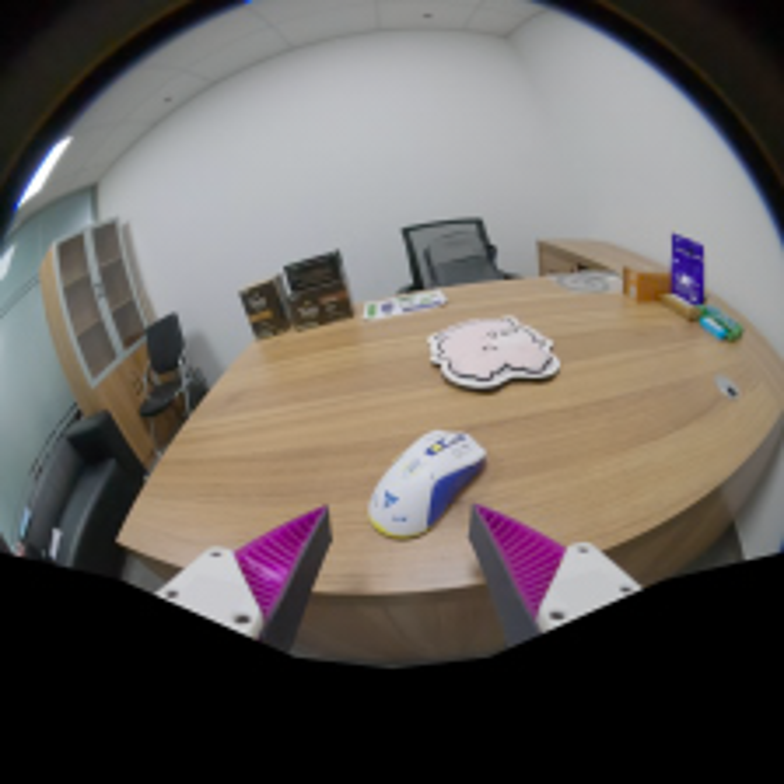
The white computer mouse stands 3.4 centimeters high.
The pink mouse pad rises 1.7 centimeters from the work surface.
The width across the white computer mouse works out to 5.5 centimeters.
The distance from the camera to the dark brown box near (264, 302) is 71.2 centimeters.
